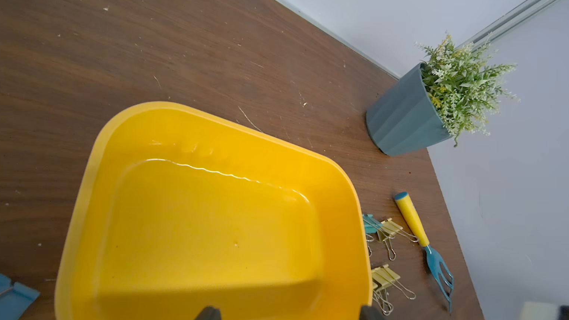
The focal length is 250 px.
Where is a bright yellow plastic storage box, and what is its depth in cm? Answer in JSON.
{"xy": [218, 217], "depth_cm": 24.6}
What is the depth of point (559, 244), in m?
0.503
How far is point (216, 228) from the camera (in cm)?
24.1
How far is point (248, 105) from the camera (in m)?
0.326
